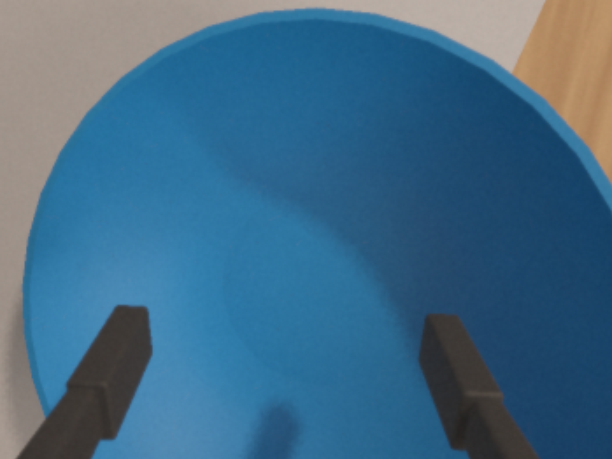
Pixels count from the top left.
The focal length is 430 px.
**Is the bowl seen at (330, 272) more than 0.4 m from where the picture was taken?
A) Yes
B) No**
B) No

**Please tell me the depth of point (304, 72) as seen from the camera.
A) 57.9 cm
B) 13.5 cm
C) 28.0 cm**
B) 13.5 cm

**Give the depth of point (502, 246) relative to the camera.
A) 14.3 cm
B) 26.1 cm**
A) 14.3 cm

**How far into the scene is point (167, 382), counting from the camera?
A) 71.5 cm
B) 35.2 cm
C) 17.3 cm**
C) 17.3 cm

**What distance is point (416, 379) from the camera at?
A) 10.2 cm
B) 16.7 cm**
B) 16.7 cm

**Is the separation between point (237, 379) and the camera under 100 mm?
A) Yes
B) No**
B) No

